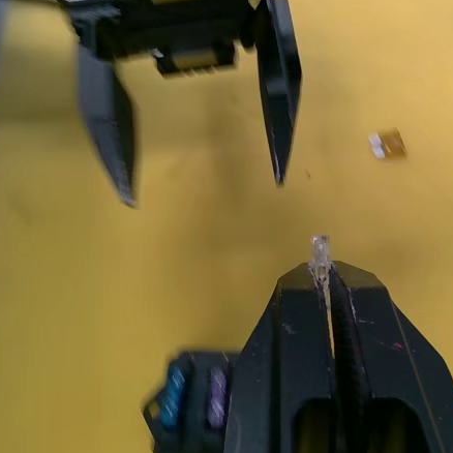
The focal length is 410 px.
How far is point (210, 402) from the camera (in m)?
0.149
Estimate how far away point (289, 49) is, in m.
0.157
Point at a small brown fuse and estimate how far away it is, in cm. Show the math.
Location: (388, 146)
Edges: (371, 149), (403, 142)
Span in pixels = √((403 − 371)² + (149 − 142)²) = 33 px
Actual span ≈ 2.1 cm
Depth = focal length × actual span / span in pixels = 410 × 2.1 / 33 = 26.1 cm
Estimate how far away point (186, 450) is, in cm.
14.4
